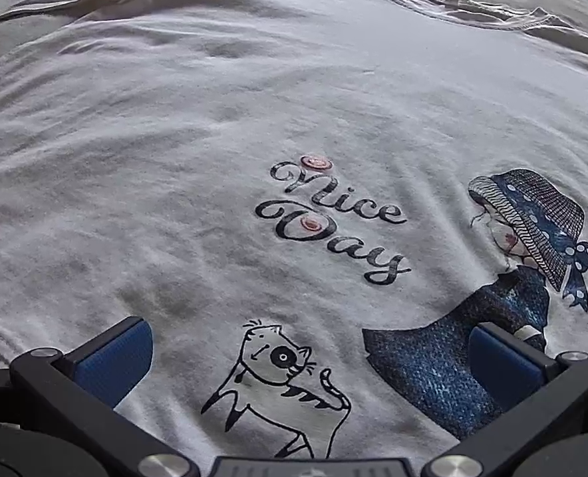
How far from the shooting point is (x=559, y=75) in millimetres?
327

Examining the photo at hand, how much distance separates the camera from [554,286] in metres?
0.19

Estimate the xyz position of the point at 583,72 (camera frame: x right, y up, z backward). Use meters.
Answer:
(0.236, 0.133, -0.338)

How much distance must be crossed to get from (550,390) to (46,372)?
8.9 cm

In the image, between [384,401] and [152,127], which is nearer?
[384,401]

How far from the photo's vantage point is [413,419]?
6.01 inches

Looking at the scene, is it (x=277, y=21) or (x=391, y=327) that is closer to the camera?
(x=391, y=327)

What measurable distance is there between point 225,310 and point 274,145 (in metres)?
0.10

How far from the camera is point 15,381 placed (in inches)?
3.13

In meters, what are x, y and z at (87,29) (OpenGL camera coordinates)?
(-0.152, 0.150, -0.316)

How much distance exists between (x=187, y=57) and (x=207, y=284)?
185 millimetres

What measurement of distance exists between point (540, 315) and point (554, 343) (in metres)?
0.01

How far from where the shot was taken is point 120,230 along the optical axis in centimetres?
19.8

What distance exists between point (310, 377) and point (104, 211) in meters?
0.11

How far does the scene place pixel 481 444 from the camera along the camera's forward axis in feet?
0.20

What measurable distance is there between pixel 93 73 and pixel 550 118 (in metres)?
0.29

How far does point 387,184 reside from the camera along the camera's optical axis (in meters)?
0.23

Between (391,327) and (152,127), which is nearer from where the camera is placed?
(391,327)

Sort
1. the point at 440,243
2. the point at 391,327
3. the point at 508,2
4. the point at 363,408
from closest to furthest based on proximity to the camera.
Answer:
1. the point at 363,408
2. the point at 391,327
3. the point at 440,243
4. the point at 508,2

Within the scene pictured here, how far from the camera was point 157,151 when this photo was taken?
0.767ft

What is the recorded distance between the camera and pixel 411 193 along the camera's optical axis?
223mm

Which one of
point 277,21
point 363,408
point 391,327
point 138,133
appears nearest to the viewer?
point 363,408

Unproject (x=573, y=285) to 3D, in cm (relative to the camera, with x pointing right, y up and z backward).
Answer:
(12.2, -2.2, -19.2)
